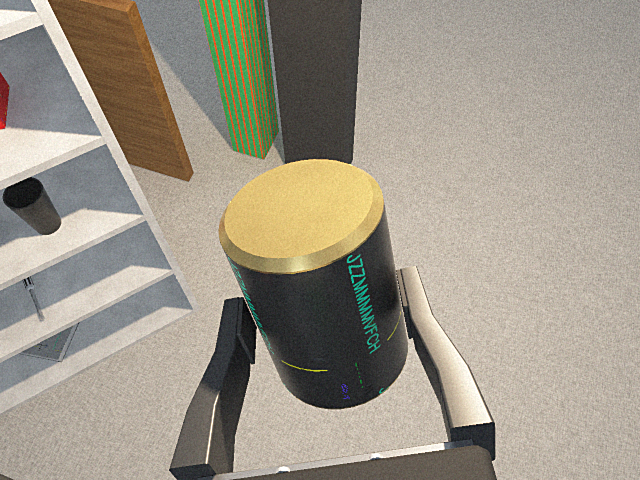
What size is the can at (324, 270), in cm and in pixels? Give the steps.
True size ≈ 12.5 cm
Edges: (278, 166), (379, 394)
Size in the image = √((379 − 278)² + (394 − 166)²) = 249 px
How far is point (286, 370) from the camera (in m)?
0.281
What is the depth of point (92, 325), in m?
1.505
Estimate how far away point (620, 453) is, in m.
1.342
